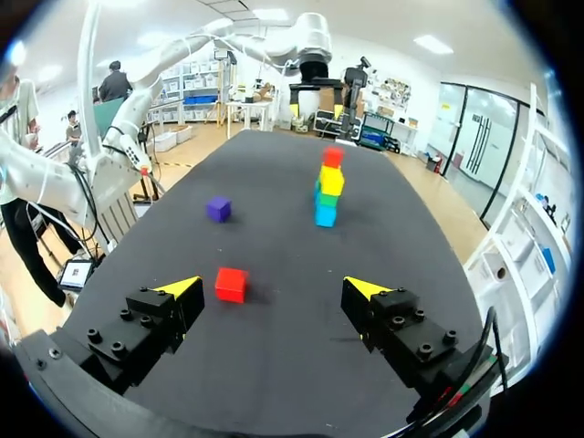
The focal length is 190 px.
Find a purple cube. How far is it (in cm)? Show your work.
Pixel: (220, 205)
Edge pixels: (218, 196), (218, 222)
Apparent span = 222 - 196 = 26 px
Physical span ≈ 4.4 cm
Distance from the camera = focal length · physical span / apparent span = 190 · 4.4 / 26 = 32.2 cm
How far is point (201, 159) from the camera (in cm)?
231.1
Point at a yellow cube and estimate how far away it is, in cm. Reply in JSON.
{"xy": [331, 177], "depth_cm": 30.8}
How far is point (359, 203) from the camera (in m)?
0.42
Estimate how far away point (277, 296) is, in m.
0.23
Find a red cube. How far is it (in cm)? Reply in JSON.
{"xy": [230, 283], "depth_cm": 20.0}
